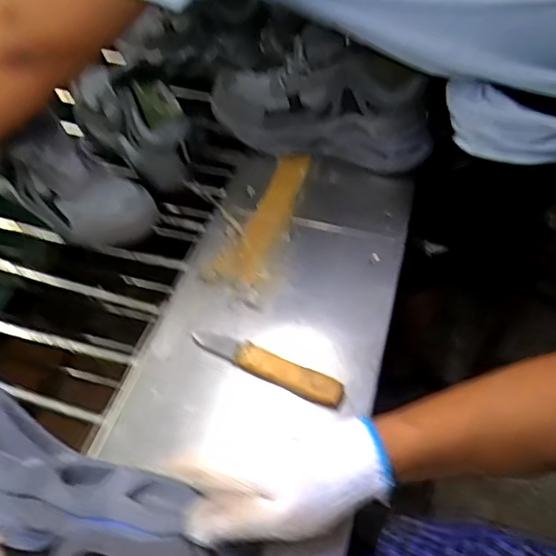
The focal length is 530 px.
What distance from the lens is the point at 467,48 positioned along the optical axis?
51.7 cm

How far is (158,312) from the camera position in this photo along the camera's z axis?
621 millimetres

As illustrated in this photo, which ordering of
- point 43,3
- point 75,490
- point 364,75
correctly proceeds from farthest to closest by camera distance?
point 364,75 > point 43,3 > point 75,490

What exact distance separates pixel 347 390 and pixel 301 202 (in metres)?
0.246

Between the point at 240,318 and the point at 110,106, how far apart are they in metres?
0.404

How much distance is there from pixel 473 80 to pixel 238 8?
15.95 inches

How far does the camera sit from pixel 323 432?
42.7 cm

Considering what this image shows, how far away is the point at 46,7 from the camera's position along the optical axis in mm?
495

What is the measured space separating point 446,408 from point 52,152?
52.5 cm

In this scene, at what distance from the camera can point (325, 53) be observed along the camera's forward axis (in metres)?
0.654

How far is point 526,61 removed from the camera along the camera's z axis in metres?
0.518

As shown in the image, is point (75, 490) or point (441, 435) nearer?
point (75, 490)

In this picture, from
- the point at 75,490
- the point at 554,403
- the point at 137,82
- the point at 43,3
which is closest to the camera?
the point at 75,490

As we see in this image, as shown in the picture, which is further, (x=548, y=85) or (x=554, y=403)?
(x=548, y=85)

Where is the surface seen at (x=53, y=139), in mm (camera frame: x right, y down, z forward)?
(-267, -165, 639)

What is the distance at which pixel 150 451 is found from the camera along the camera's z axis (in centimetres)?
48.7

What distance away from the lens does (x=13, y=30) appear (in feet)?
1.684

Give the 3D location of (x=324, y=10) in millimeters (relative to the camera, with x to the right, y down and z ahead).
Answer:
(47, -268, 532)

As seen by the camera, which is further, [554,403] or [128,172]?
[128,172]

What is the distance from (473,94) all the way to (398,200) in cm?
20.0

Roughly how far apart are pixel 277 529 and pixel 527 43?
1.597 ft

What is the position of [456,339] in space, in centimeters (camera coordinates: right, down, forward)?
(48.6, 16.6, 144.6)

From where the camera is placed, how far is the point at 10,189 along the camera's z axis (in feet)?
2.307
